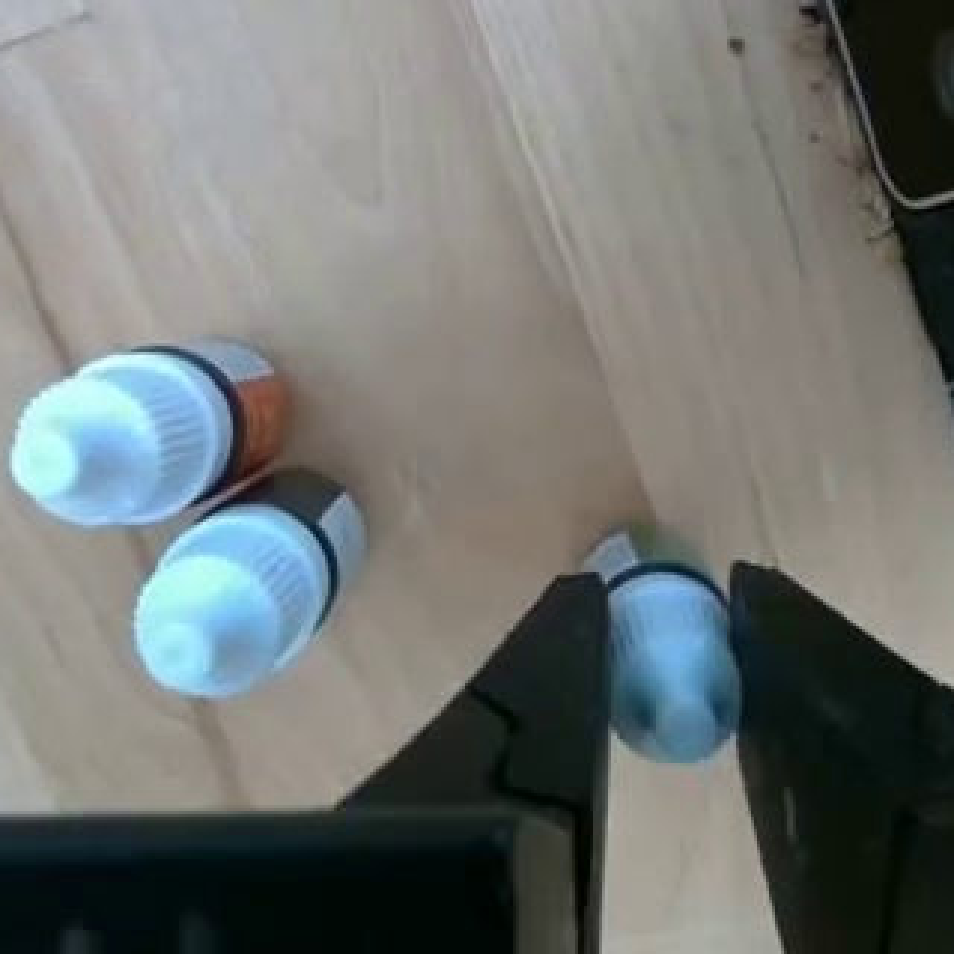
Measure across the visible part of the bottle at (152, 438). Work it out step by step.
True span ≈ 1.7 cm
Opposite edges: (113, 356), (186, 509)
Apparent span = √((186 - 113)² + (509 - 356)²) = 170 px
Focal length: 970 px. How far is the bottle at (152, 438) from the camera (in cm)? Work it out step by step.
Distance = focal length × true span / apparent span = 970 × 1.7 / 170 = 9.7 cm
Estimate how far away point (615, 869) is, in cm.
14.1
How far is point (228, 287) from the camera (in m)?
0.13
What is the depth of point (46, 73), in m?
0.12
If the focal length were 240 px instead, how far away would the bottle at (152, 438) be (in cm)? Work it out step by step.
Distance = focal length × true span / apparent span = 240 × 1.7 / 170 = 2.4 cm
